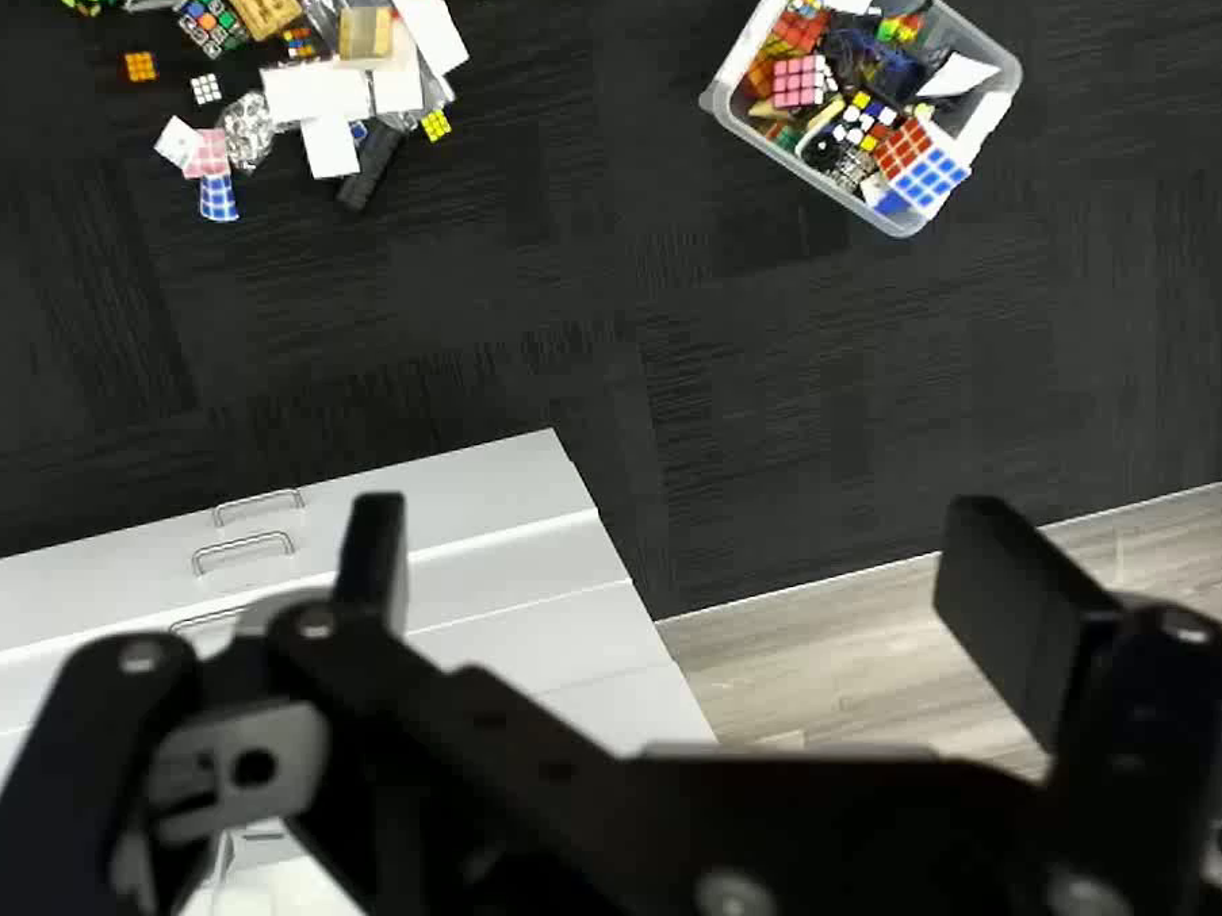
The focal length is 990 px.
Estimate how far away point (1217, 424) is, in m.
1.602
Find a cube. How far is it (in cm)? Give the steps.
Pixel: (926, 173)
Endpoints: (891, 137), (950, 190)
Apparent span = √((950 − 891)² + (190 − 137)²) = 79 px
Actual span ≈ 10.9 cm
Distance from the camera = focal length × actual span / apparent span = 990 × 10.9 / 79 = 136.6 cm
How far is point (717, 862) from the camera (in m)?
0.073
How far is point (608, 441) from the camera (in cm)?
148.2
